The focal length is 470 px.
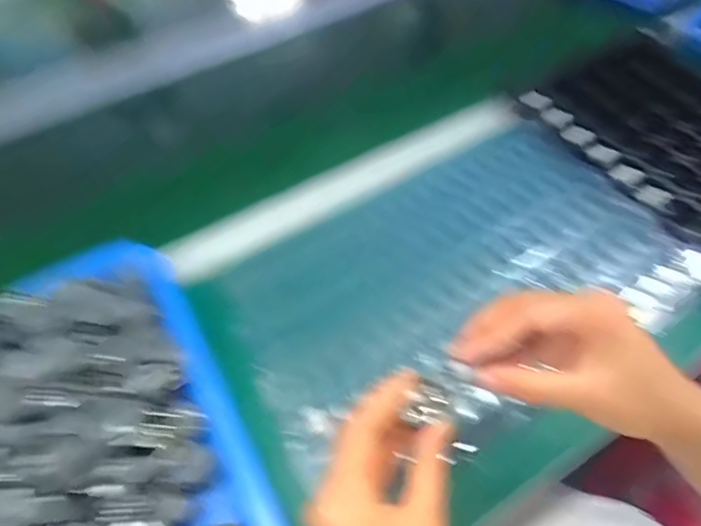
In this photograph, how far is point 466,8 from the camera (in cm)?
116.1

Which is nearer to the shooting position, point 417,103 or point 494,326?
point 494,326

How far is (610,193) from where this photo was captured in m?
0.44

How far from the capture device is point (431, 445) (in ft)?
0.83

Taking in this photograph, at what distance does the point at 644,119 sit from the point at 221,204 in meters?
0.59

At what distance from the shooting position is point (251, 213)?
762 mm

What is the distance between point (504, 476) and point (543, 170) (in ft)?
0.95

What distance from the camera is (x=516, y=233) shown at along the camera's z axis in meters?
0.43

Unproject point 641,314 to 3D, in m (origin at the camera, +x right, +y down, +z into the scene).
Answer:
(0.246, 0.044, 0.392)

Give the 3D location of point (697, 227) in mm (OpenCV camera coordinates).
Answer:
(311, -32, 413)

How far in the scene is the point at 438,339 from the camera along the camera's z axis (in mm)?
374

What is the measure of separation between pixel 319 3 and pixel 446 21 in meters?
0.60

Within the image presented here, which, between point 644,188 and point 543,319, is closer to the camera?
point 543,319

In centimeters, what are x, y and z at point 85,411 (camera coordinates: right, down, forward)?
(-18.1, 10.1, 33.2)

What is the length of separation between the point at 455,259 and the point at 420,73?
4.099 ft

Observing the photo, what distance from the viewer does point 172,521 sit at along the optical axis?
0.31 meters

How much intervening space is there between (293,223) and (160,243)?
0.23 m

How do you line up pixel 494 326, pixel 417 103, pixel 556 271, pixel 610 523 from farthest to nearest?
pixel 417 103 > pixel 610 523 > pixel 556 271 > pixel 494 326

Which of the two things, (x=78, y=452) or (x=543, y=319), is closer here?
(x=543, y=319)

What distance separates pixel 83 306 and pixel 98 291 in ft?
0.06

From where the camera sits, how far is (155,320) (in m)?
0.38

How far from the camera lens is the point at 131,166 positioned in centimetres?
74.3

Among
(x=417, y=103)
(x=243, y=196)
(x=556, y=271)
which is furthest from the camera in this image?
(x=417, y=103)
